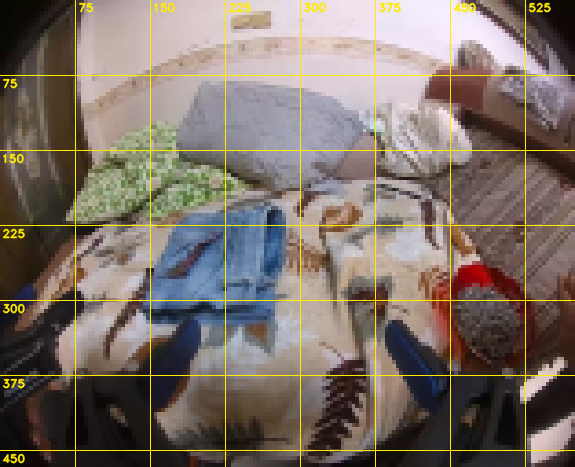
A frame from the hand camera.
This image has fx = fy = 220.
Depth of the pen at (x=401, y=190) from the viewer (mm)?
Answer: 607mm
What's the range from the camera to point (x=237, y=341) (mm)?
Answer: 273mm
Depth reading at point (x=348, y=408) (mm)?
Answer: 204mm
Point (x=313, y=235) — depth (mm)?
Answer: 460mm
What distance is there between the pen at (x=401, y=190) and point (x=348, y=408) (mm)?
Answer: 614mm
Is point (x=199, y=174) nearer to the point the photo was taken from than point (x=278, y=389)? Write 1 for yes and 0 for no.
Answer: 0
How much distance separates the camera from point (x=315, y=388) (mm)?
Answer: 223mm
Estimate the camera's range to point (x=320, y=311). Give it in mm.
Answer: 310mm
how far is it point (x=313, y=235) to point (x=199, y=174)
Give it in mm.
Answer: 420mm
